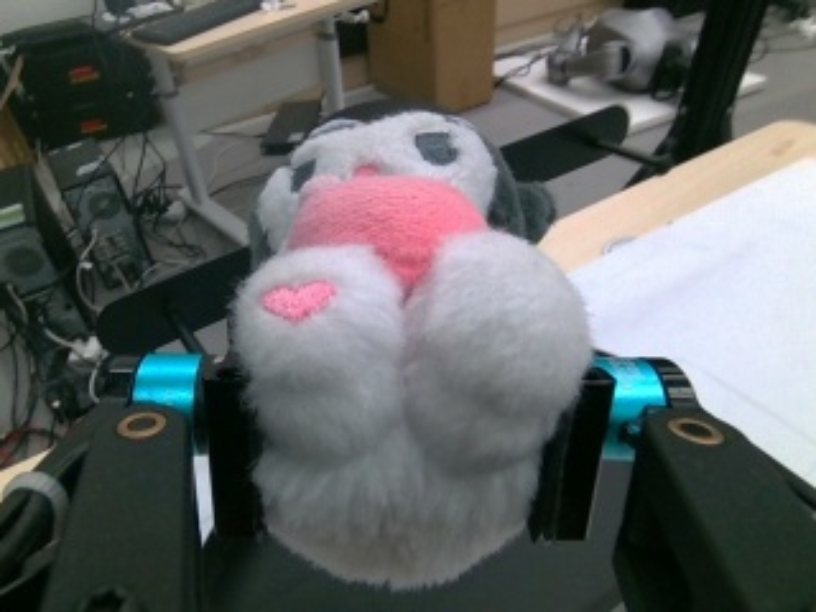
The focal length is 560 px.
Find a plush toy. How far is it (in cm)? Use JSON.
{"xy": [414, 345], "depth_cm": 6.4}
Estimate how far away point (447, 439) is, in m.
0.06
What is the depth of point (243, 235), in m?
1.69
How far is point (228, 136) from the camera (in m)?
2.45
